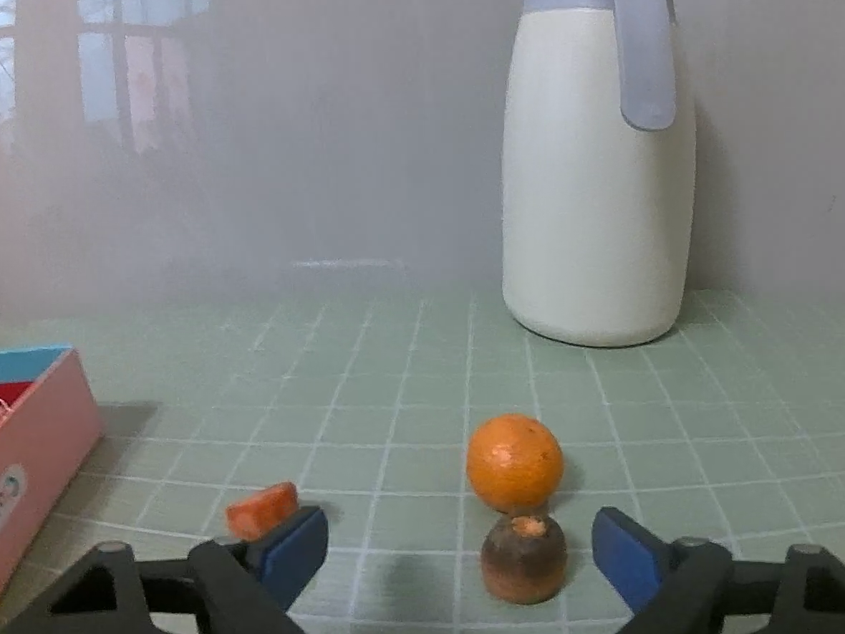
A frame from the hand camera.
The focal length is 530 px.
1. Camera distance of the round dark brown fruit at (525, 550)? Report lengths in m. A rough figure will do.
0.16 metres.
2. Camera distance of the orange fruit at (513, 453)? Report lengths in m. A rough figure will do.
0.19 metres.
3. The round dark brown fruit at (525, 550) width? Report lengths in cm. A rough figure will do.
3 centimetres.
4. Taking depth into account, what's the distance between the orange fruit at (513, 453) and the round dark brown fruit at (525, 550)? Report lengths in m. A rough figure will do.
0.04 metres.
